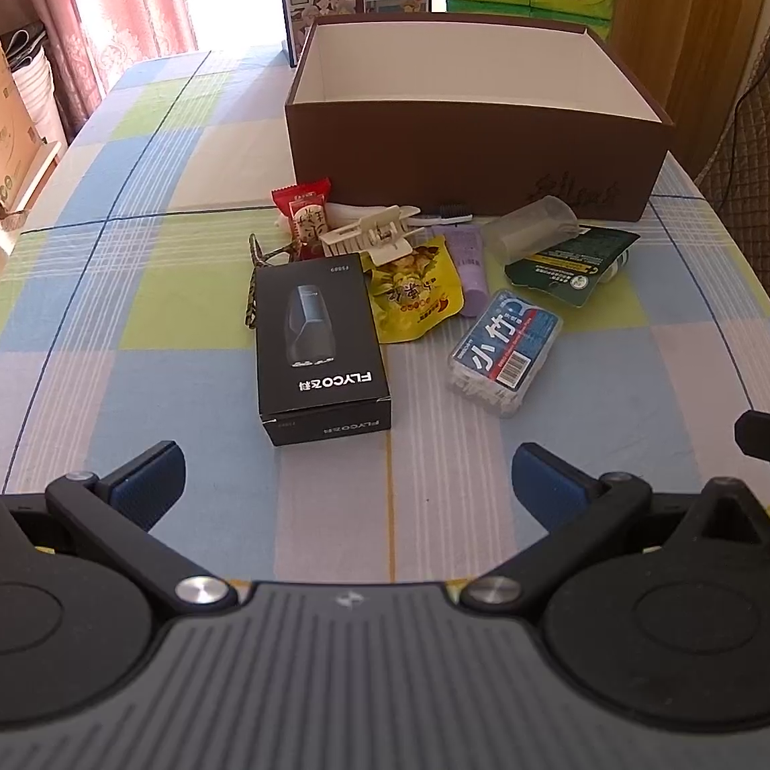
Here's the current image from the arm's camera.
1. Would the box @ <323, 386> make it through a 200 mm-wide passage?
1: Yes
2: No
1
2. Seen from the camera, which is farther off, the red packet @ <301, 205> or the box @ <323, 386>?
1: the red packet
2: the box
1
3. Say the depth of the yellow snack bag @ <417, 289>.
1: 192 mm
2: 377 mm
2
